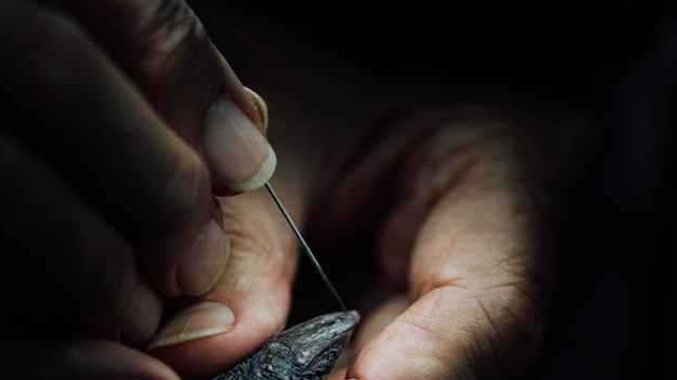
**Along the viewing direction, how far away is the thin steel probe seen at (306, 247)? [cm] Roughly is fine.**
It's roughly 14 cm from the lens.

